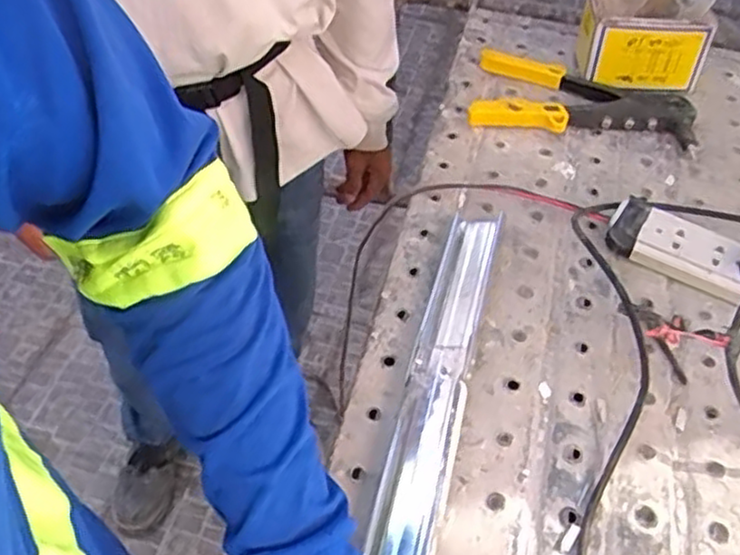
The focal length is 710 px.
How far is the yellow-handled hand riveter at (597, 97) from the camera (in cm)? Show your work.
Edge pixels: (468, 108), (694, 134)
Real size ≈ 25.8 cm
Size in pixels = sqrt((694 - 468)^2 + (134 - 108)^2) = 227 px
Distance = focal length * real size / size in pixels = 710 * 25.8 / 227 = 80.7 cm
